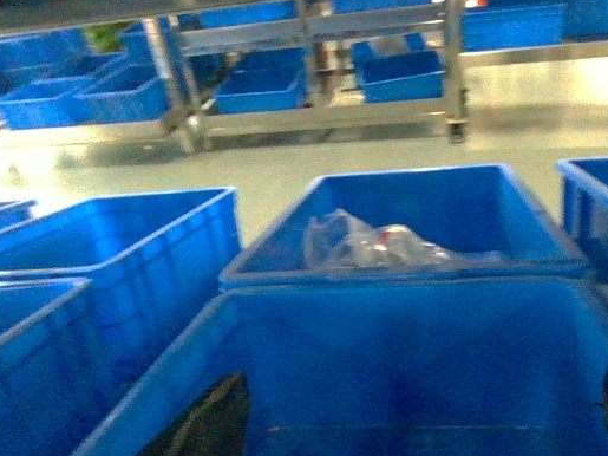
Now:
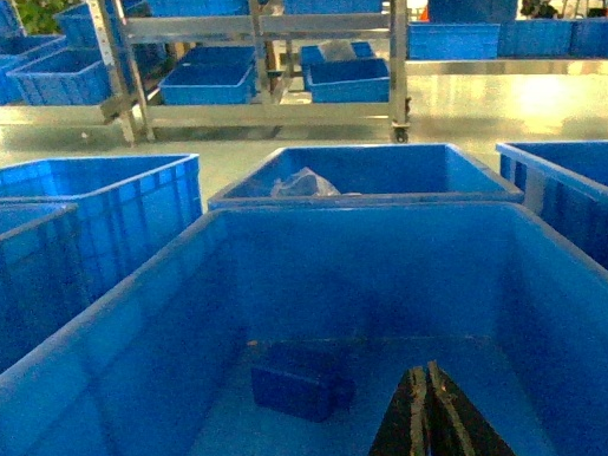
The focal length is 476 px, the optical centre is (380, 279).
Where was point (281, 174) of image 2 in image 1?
[317, 211]
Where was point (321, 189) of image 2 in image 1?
[356, 231]
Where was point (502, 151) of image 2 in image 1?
[564, 173]
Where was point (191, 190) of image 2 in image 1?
[228, 227]
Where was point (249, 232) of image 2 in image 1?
[263, 316]
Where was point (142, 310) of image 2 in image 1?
out of view
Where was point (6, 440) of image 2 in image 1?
out of view
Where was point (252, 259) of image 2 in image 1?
[268, 344]
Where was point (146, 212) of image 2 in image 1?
[177, 263]
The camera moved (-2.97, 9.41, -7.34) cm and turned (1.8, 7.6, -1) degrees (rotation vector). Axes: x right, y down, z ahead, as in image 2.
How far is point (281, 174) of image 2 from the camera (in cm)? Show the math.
Same point in image 1: (317, 211)
Lens distortion: small
Without the rotation = (317, 211) rotated by (-1.8, -7.6, 1) degrees = (253, 223)
Disparity in y = 223 − 174 = 49 px
Pixels from centre = 223 − 279 = -56 px
Depth = (focal length × move down − pixels from centre × move ahead) ÷ disparity = (476 × 9.41 − (-56) × (-7.34)) ÷ 49 = (4479.16 − 411.04) ÷ 49 = 4068.12 ÷ 49 = 83.0 cm
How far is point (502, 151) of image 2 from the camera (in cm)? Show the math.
Same point in image 1: (564, 173)
Lens distortion: small
Without the rotation = (564, 173) rotated by (-1.8, -7.6, 1) degrees = (495, 195)
Disparity in y = 195 − 151 = 44 px
Pixels from centre = 195 − 279 = -84 px
Depth = (focal length × move down − pixels from centre × move ahead) ÷ disparity = (476 × 9.41 − (-84) × (-7.34)) ÷ 44 = (4479.16 − 616.56) ÷ 44 = 3862.6 ÷ 44 = 87.8 cm
